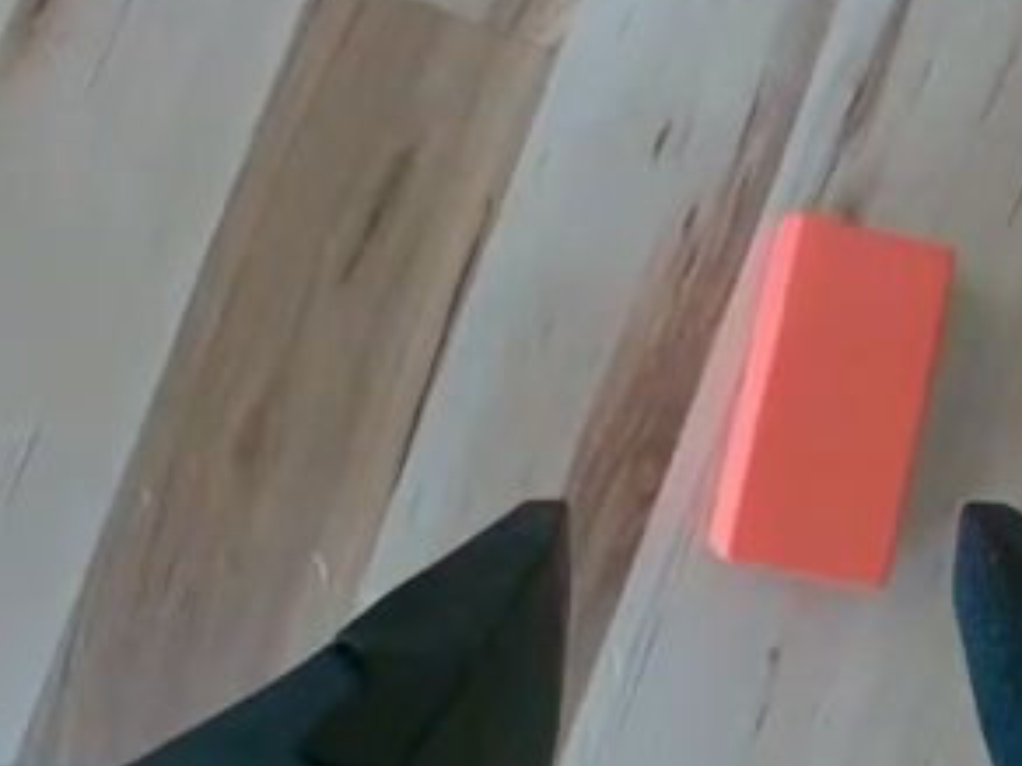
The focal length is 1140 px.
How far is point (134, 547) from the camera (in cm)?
18.9
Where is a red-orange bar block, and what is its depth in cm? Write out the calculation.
Location: (831, 396)
Opposite edges: (793, 572), (867, 230)
Size in the image = sqrt((867 - 793)^2 + (572 - 230)^2) = 350 px
Actual size: about 5.9 cm
Depth = focal length * actual size / size in the image = 1140 * 5.9 / 350 = 19.2 cm
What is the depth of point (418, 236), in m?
0.20
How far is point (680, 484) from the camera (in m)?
0.20
